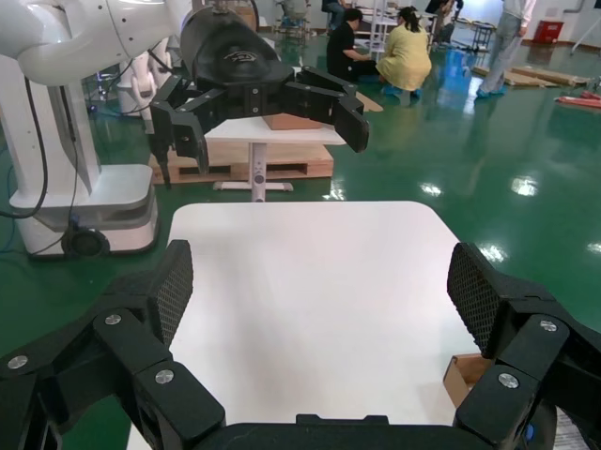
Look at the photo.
Q1. Which one is deeper in the image, pixel (38, 268) or pixel (547, 142)?
A1. pixel (547, 142)

Q2. Can you tell me which is farther away, pixel (342, 352) or pixel (430, 191)?
A2. pixel (430, 191)

Q3. In three-dimensional space, how far apart are pixel (9, 266) and pixel (407, 284) (cm)?
A3. roughly 183 cm

Q4. Is pixel (365, 393) nearer the camera than pixel (407, 284), or is it the reverse?
A4. pixel (365, 393)

Q5. need distance pixel (547, 142) to pixel (342, 352)
Give it in cm.
A5. roughly 335 cm

